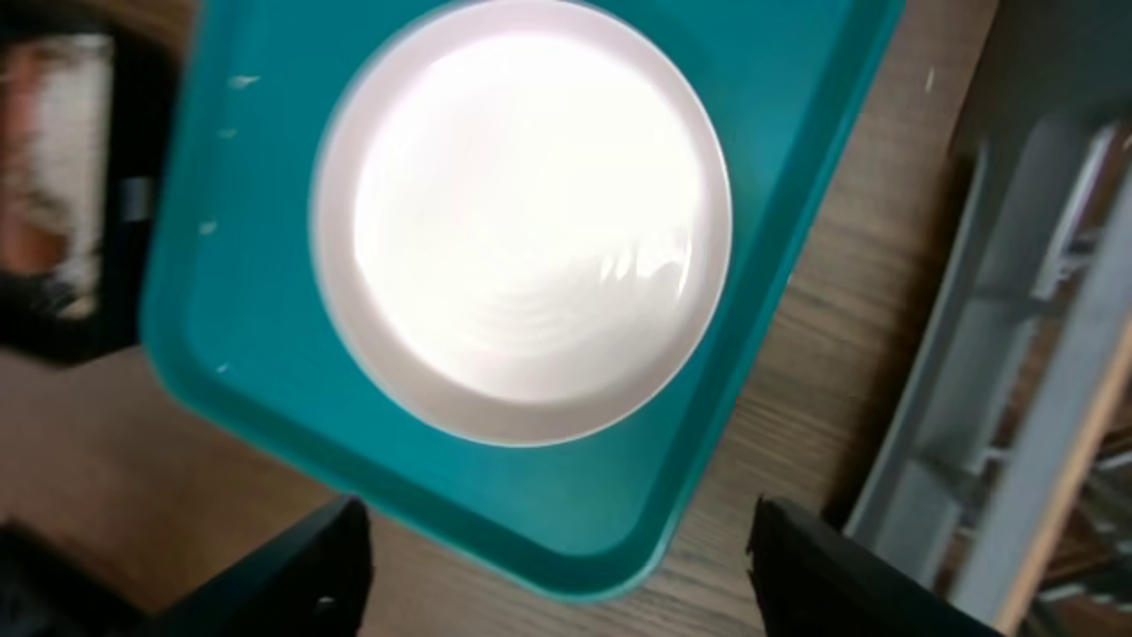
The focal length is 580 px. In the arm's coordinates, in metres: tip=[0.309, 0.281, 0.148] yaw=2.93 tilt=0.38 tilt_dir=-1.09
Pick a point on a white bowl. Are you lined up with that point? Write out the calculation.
White bowl: pixel (520, 204)
Where the gripper would land: (655, 349)
Offset right in the image ~ -0.061 m
Offset up in the image ~ 0.062 m
Image right, in the arm's axes = (cos(yaw), sin(yaw)) = (cos(2.93), sin(2.93)) = (-0.978, 0.210)
Image up, in the arm's axes = (-sin(yaw), cos(yaw)) = (-0.210, -0.978)
Move = offset right * image right + offset up * image up = -0.061 * (-0.978, 0.210) + 0.062 * (-0.210, -0.978) = (0.047, -0.073) m
Goal = tip + move = (0.309, 0.281) + (0.047, -0.073) = (0.356, 0.208) m
Distance to move = sqrt(0.047**2 + (-0.073)**2) = 0.087 m
Lined up (within 0.02 m)? 0.087 >= 0.02, so no
